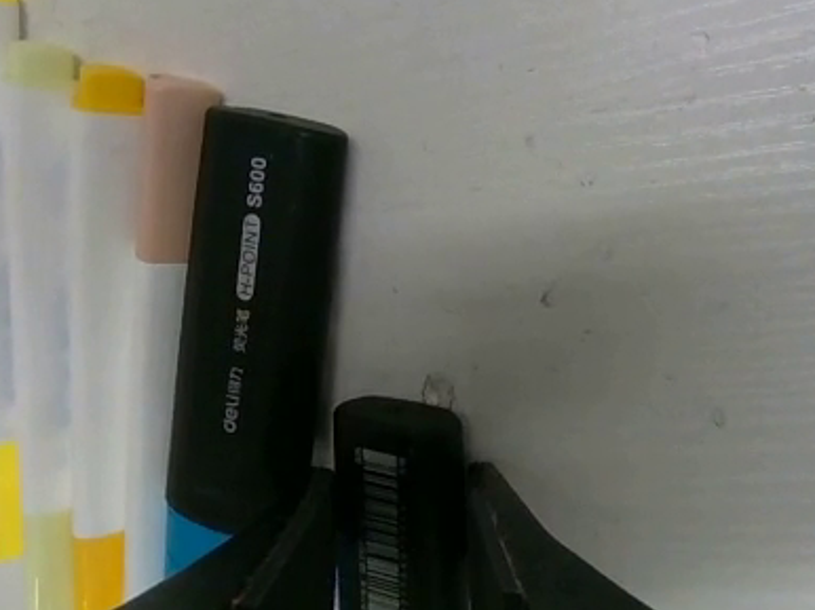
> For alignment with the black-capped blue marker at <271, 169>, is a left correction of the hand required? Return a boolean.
true
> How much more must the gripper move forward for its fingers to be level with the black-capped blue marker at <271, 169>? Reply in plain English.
To be level with the black-capped blue marker at <271, 169>, the gripper must still advance 3.0 centimeters.
